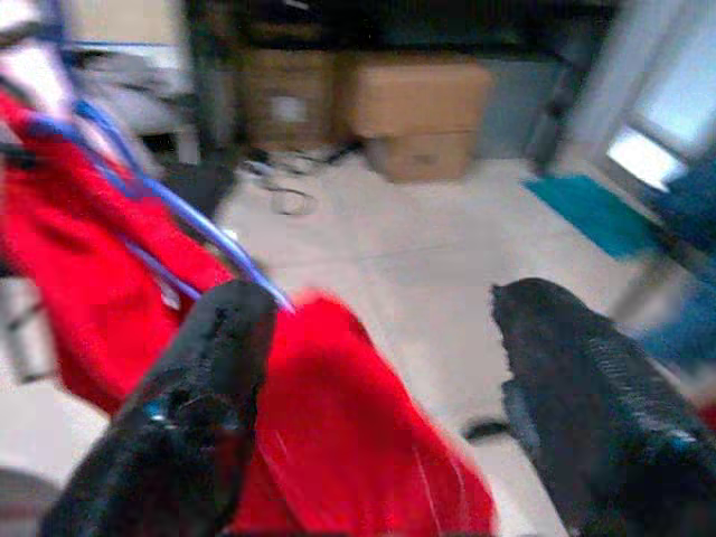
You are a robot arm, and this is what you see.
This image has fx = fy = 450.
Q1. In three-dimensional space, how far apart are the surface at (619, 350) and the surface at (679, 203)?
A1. 685 millimetres

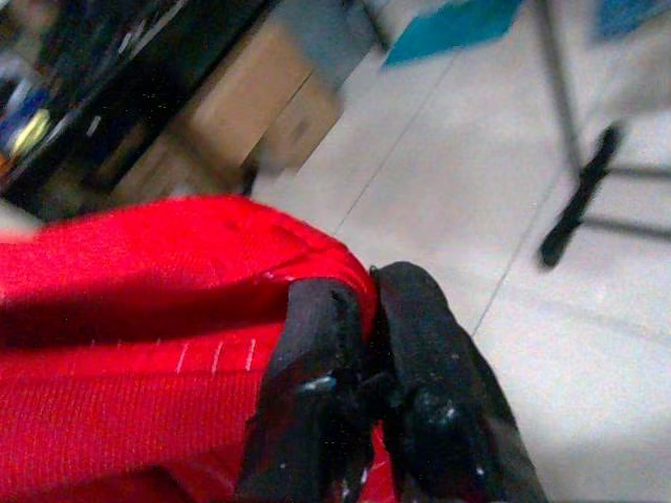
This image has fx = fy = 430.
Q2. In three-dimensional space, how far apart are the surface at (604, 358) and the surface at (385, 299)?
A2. 807 millimetres

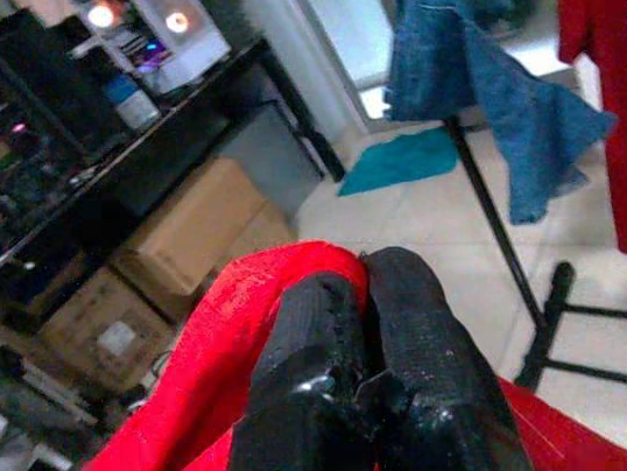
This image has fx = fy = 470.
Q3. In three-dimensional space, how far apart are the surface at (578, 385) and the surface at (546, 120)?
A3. 553 millimetres

